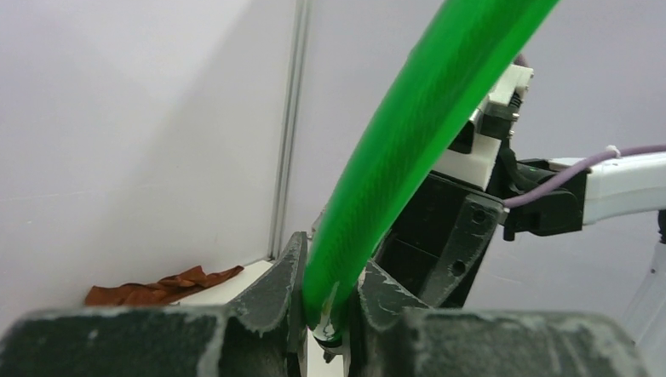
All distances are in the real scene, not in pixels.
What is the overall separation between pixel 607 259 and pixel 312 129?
0.704m

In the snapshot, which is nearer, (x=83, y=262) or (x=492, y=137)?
(x=492, y=137)

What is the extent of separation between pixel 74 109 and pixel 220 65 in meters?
0.303

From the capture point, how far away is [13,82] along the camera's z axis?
1.675ft

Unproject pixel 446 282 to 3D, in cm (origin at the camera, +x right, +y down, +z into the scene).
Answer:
(6.6, 5.5, 21.4)

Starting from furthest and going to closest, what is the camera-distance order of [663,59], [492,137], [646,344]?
[663,59], [646,344], [492,137]

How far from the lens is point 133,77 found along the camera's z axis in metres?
0.644

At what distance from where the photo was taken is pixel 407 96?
0.070m

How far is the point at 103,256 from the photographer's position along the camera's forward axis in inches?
26.28

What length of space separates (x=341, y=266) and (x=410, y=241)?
0.551 ft

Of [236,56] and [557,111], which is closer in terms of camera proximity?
[557,111]

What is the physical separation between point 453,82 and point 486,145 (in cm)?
17.0

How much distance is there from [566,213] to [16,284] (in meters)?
0.745

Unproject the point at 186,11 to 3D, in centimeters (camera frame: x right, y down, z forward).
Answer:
(-27.8, -33.7, 69.8)

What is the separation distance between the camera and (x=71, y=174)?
59.7 centimetres

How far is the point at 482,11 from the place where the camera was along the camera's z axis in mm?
61

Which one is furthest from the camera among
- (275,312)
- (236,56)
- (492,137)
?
(236,56)

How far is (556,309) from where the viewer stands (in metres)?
0.731

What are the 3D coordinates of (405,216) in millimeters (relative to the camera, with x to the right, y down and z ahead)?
(49, 19, 246)

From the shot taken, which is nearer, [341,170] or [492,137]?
[492,137]

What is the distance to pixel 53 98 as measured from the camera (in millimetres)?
554

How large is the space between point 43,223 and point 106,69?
0.883ft

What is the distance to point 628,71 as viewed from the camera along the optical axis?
62.9 cm
